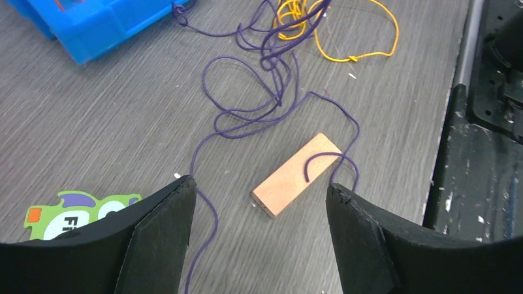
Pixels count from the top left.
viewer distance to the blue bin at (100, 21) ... 204 mm
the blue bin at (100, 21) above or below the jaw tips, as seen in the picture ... Above
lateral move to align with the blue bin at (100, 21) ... Left: 118 mm
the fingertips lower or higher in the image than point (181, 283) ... Higher
